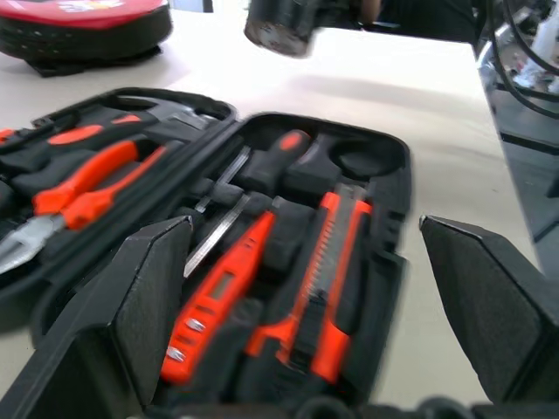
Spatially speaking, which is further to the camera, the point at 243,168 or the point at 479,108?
the point at 479,108

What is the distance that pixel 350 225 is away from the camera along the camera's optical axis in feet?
0.658

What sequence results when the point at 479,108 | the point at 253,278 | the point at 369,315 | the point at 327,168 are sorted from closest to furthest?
the point at 369,315 → the point at 253,278 → the point at 327,168 → the point at 479,108

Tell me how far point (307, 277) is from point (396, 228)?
6.0 cm

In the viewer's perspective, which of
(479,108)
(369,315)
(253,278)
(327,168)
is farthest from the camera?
(479,108)

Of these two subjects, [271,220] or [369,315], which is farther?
[271,220]

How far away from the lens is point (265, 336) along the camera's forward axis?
14.5 cm

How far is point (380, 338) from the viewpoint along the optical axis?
140 mm

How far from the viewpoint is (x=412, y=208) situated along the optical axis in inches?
9.84

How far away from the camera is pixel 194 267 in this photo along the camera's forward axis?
0.566 ft

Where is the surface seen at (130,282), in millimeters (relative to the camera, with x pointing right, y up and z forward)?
(-28, -13, 64)

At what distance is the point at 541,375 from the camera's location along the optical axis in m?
0.060

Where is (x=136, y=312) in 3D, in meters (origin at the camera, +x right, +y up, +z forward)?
(-0.027, -0.019, 0.065)

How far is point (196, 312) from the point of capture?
15.0 centimetres

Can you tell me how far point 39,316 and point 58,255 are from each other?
3.6 centimetres

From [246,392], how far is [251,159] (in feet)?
0.561

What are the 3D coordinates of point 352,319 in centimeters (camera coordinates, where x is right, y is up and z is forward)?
(3.3, -4.8, 15.4)

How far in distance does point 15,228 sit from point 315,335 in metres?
0.167

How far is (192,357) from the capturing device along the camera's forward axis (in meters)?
0.134

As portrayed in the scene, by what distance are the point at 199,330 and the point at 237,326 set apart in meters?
0.016

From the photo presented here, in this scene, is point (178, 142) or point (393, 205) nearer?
point (393, 205)

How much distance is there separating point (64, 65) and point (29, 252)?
38.2cm

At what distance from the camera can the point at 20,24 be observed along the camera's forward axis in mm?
410
